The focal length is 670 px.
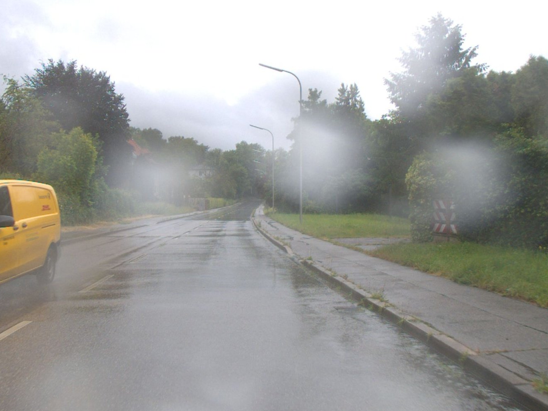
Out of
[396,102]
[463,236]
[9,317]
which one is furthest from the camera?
[396,102]

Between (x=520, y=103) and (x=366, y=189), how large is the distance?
156 ft

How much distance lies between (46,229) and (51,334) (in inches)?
193

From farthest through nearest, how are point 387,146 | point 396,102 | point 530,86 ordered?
point 387,146 > point 396,102 > point 530,86

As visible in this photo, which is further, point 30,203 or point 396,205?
point 396,205

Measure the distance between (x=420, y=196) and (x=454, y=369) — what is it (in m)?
16.9

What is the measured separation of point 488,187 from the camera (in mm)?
17877

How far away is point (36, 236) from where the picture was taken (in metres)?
11.6

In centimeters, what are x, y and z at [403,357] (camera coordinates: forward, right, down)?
(705, 133, 149)

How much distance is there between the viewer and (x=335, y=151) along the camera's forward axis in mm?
77236

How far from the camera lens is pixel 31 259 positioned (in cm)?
1139

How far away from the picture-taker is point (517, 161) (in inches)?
647

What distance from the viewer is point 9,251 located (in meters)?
10.3

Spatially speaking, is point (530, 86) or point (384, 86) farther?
point (384, 86)

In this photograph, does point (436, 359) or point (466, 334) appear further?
point (466, 334)

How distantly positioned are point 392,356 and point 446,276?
5.88 m

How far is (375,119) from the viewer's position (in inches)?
2650

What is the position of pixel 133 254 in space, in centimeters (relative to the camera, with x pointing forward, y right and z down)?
(2029, -429, 142)

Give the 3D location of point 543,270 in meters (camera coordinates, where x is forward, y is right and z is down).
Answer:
(10.25, 3.98, 0.92)

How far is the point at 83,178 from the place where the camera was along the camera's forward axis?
1600 inches

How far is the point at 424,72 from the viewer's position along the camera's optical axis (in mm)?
59244

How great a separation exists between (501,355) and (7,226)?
296 inches

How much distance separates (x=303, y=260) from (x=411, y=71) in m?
44.6
